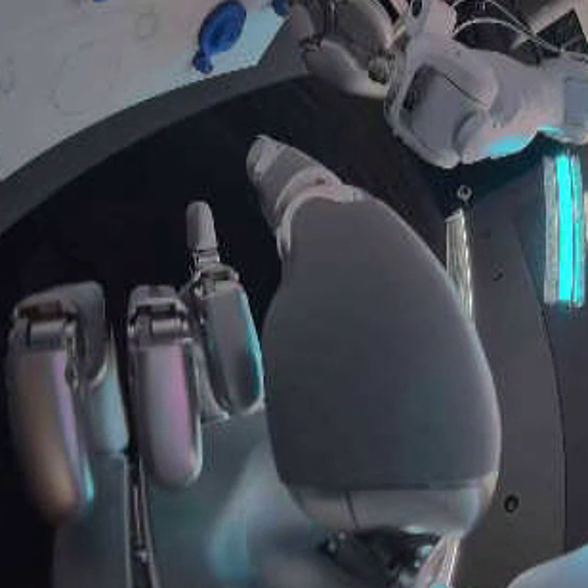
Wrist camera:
So how far away from us is pixel (214,58) in this picture? [centimetres]

Approximately 26.2cm.

So how far away from us is pixel (176,23) in this picture? [centimetres]

Approximately 16.8cm.

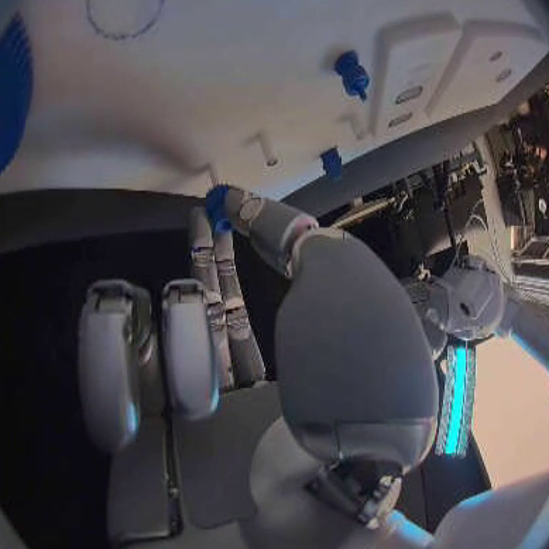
So how far away from us is pixel (199,196) in this picture? [centimetres]

Approximately 16.3cm.

So how far away from us is pixel (412,112) in this picture? [centimetres]

Approximately 12.6cm.

